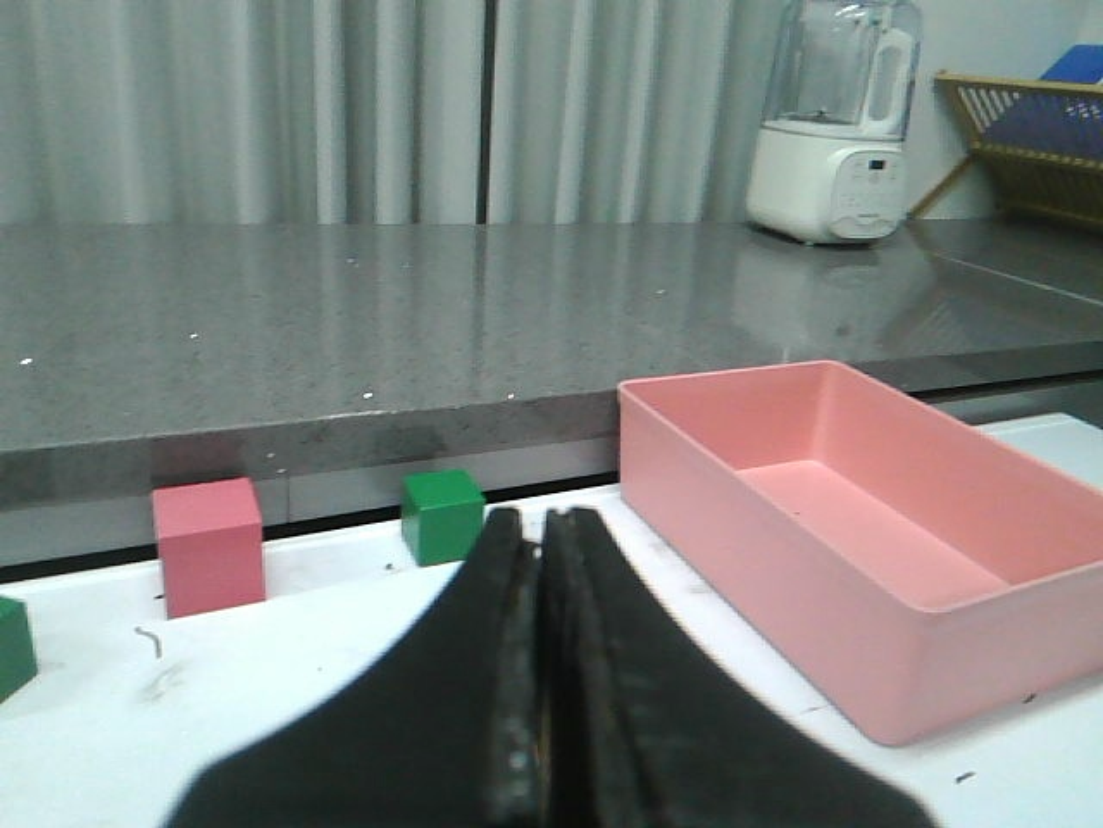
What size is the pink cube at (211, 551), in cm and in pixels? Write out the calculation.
Physical span ~ 7.9 cm
Edge pixels: (202, 484), (219, 607)
Apparent span = sqrt((219 - 202)**2 + (607 - 484)**2) = 124 px
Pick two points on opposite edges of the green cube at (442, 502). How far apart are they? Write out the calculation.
Physical span ~ 6.4 cm
Edge pixels: (442, 471), (442, 561)
Apparent span = 561 - 471 = 90 px
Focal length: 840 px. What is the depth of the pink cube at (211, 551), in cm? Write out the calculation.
Depth = focal length * physical span / apparent span = 840 * 7.9 / 124 = 53.5 cm
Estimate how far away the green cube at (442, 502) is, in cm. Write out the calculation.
Depth = focal length * physical span / apparent span = 840 * 6.4 / 90 = 59.7 cm
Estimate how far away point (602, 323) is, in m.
0.856
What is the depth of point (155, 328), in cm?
72.7
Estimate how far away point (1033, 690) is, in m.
0.516
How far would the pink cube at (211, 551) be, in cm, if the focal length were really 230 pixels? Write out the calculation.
Depth = focal length * physical span / apparent span = 230 * 7.9 / 124 = 14.7 cm
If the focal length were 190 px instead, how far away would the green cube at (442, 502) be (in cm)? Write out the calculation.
Depth = focal length * physical span / apparent span = 190 * 6.4 / 90 = 13.5 cm
